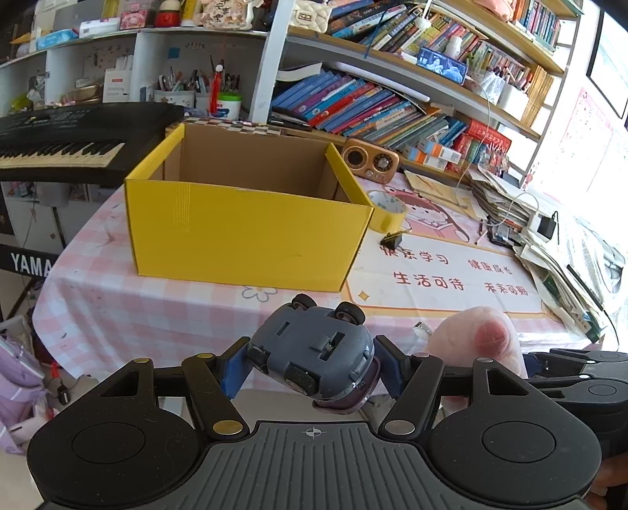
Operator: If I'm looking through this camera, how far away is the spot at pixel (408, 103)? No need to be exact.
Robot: Around 76cm.
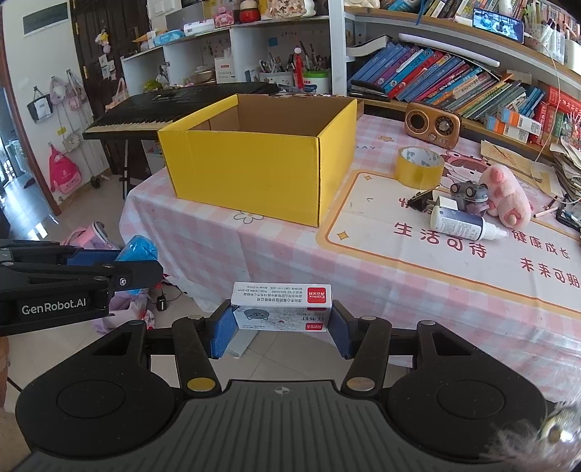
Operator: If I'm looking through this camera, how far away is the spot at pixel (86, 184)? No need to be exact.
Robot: Around 209cm.
